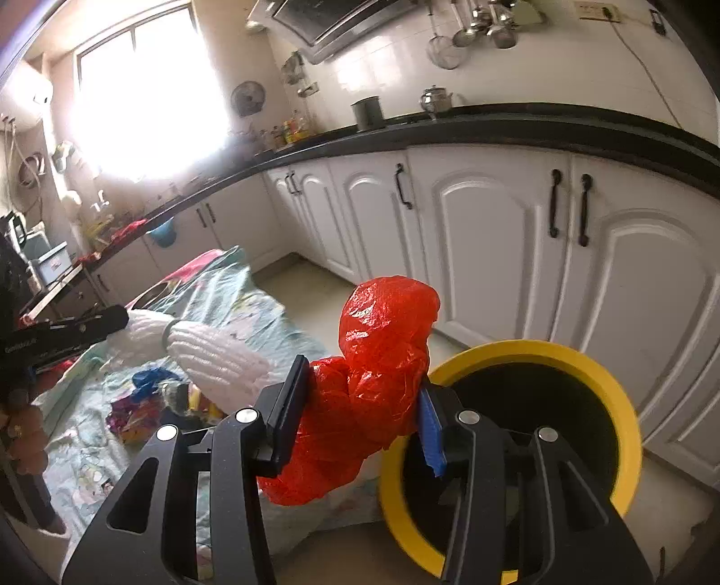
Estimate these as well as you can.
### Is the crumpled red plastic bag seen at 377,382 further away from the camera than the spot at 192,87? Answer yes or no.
No.

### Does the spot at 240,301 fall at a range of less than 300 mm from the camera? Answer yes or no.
No.

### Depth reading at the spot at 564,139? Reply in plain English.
Roughly 284 mm.

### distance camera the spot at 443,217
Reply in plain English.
It's 630 mm away.

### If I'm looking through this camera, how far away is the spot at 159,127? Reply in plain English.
That's 1399 mm.

